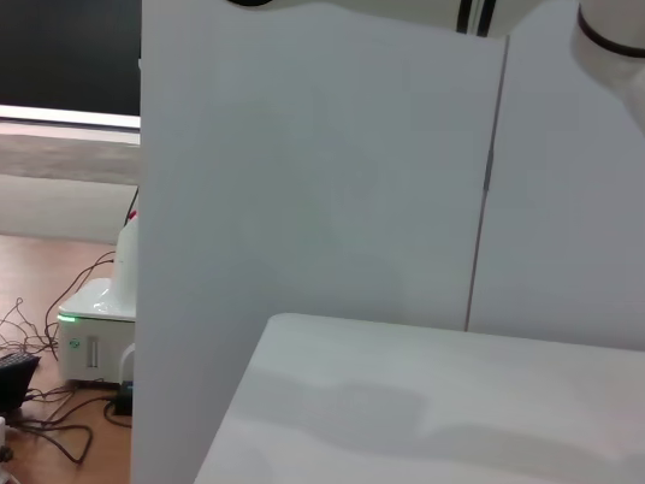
Could you figure out which of point (586, 471) and point (367, 123) is farther away? point (367, 123)
Now find how far point (100, 21) is from point (216, 34). Give it in centimetres. 456.1
Compute the norm of the vector from point (367, 123) to point (392, 418). Give it in centimetres. 31.3
